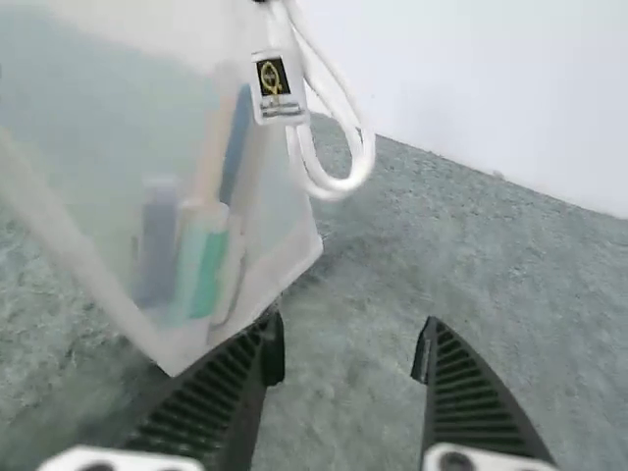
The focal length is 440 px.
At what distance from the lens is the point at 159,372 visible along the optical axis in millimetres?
233

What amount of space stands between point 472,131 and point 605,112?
0.331ft

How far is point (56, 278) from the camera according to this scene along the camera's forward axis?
0.267 meters

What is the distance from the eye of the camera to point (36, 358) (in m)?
0.232

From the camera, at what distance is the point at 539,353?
0.876 feet

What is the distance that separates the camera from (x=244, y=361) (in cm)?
10.8

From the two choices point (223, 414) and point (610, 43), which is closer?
point (223, 414)

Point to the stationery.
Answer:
(201, 255)

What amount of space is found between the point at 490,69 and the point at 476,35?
0.095 feet

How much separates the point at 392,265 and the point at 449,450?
229mm

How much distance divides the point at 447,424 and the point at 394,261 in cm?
22.2

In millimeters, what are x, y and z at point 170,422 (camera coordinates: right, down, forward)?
(-29, 36, 85)

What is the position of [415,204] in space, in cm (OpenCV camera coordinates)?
(7.5, -2.5, 35.5)

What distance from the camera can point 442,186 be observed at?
377mm

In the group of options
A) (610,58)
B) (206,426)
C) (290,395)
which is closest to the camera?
(206,426)

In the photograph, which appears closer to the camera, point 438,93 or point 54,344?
point 54,344

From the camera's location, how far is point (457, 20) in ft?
1.167

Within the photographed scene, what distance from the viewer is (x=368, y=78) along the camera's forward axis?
41.9 cm
